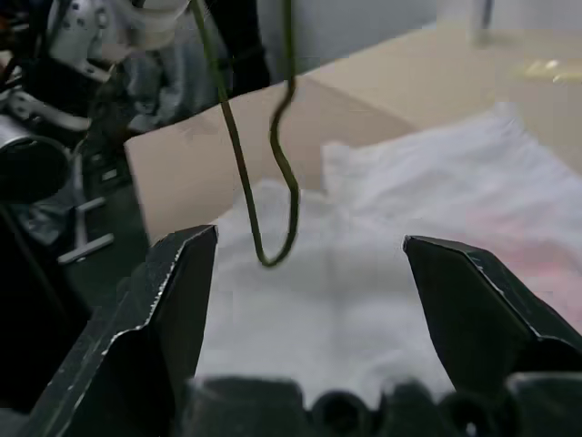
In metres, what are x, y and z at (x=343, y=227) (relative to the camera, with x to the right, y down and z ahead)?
(0.052, 0.009, 0.340)

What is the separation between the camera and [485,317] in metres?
0.067

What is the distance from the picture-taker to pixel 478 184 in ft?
1.137

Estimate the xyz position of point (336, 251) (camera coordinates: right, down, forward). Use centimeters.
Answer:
(4.2, 3.0, 32.0)

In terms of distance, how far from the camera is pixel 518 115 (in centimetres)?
41.4

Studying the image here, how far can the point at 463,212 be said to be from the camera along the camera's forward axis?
0.324 metres

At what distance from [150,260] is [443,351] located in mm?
67

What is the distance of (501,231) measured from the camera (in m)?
0.297

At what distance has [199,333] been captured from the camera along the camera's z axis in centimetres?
7.9

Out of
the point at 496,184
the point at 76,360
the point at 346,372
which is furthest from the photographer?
the point at 496,184

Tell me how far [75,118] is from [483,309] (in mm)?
350

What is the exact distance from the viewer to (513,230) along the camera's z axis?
295 mm

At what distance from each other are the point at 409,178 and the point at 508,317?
33.4cm

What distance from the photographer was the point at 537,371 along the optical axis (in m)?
0.059

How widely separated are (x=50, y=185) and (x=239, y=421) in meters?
0.345

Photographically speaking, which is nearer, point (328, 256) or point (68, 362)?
point (68, 362)

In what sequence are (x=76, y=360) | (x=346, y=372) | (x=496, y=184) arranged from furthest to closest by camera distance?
(x=496, y=184) → (x=346, y=372) → (x=76, y=360)

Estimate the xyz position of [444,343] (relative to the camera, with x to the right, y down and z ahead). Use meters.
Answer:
(0.036, 0.029, 0.082)

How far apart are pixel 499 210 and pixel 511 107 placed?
7.41 inches

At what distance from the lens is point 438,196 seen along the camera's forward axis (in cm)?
34.7

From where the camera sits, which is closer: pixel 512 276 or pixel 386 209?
pixel 512 276

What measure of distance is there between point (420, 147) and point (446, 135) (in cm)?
3.5

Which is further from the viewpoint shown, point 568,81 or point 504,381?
point 568,81
